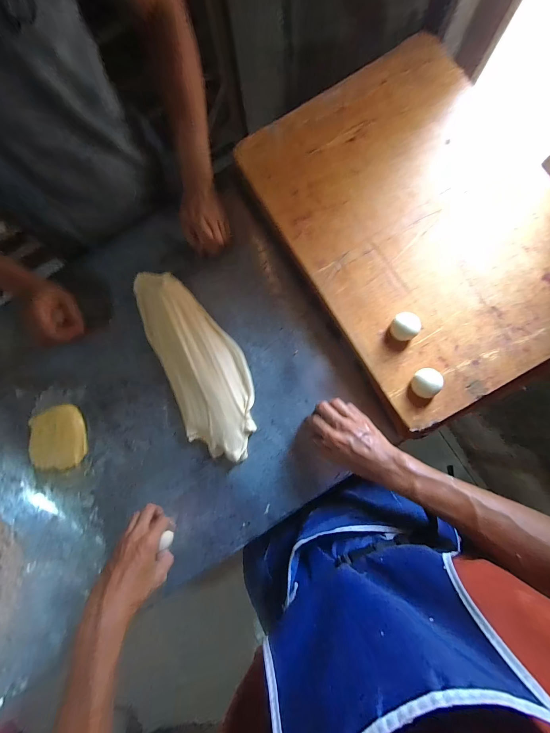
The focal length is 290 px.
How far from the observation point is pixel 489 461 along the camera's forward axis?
3.882ft

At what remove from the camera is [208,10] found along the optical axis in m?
1.100

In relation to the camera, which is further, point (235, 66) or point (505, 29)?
point (235, 66)

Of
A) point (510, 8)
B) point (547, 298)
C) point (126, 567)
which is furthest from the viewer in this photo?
point (510, 8)

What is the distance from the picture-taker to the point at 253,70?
1.223 metres

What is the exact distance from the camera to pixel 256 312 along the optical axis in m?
0.546

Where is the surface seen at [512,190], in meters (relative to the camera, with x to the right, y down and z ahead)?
(0.421, -0.312, 0.508)

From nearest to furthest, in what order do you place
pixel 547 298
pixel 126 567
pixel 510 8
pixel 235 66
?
1. pixel 126 567
2. pixel 547 298
3. pixel 510 8
4. pixel 235 66

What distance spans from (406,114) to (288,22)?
2.277 ft

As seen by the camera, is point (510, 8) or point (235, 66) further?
point (235, 66)

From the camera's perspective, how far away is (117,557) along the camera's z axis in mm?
381

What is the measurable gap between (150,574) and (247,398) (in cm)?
28.3

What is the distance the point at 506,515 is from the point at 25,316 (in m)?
0.784

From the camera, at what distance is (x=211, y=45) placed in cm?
118.2

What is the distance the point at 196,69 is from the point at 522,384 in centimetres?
106.5

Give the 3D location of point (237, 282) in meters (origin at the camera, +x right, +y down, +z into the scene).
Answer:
(-0.073, -0.165, 0.562)

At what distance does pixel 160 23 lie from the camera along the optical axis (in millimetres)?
415

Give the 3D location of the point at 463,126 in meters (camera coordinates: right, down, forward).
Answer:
(0.421, -0.535, 0.639)

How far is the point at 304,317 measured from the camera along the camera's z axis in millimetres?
522

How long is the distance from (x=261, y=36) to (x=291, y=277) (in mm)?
1287

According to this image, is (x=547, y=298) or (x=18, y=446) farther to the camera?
(x=18, y=446)

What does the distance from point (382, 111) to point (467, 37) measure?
229mm

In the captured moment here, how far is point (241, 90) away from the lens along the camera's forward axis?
1.309 meters
